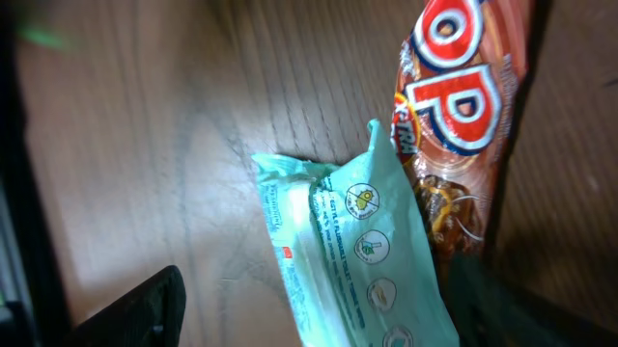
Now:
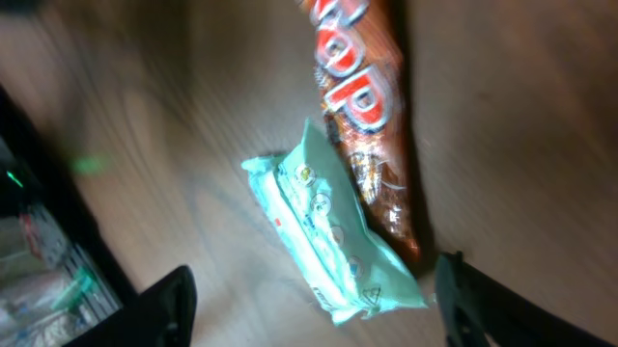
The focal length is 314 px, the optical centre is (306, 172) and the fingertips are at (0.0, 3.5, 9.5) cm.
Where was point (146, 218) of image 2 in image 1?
[105, 135]
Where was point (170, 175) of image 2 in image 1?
[169, 91]
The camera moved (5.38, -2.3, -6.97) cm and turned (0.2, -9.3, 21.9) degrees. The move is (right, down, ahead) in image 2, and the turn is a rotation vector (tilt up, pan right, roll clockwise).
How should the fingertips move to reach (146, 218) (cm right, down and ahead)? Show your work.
Match in image 1: (105, 135)
Lens distortion: small
Without the rotation = (105, 135) rotated by (-0.2, 9.3, -21.9) degrees = (170, 201)
Disparity in x = 170 - 146 = 24 px
Pixels from centre = 170 - 306 = -136 px
Depth = (focal length * move right - pixels from centre * move ahead) / disparity = (314 * 5.38 - (-136) * (-6.97)) / 24 = (1689.32 - 947.92) / 24 = 741.4 / 24 = 30.9 cm
Right of the camera: about -15.9 cm
Down from the camera: about 4.6 cm
Offset = (right, down, depth) - fingertips = (-15.9, 4.6, 30.9) - (0.0, 3.5, 9.5) = (-15.9, 1.1, 21.4) cm
If I closed now, would that point be between the fingertips? no
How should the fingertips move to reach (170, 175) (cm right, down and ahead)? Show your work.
Match in image 1: (169, 91)
Lens distortion: small
Without the rotation = (169, 91) rotated by (-0.2, 9.3, -21.9) degrees = (207, 141)
Disparity in x = 207 - 170 = 37 px
Pixels from centre = 207 - 306 = -99 px
Depth = (focal length * move right - pixels from centre * move ahead) / disparity = (314 * 5.38 - (-99) * (-6.97)) / 37 = (1689.32 - 690.03) / 37 = 999.29 / 37 = 27.0 cm
Right of the camera = (x - centre x) * depth / focal length = (170 - 306) * 27.0 / 314 = -11.7 cm
Down from the camera = (y - centre y) * depth / focal length = (175 - 172) * 27.0 / 314 = 0.3 cm
Offset = (right, down, depth) - fingertips = (-11.7, 0.3, 27.0) - (0.0, 3.5, 9.5) = (-11.7, -3.2, 17.5) cm
If I closed now, would that point be between the fingertips? no
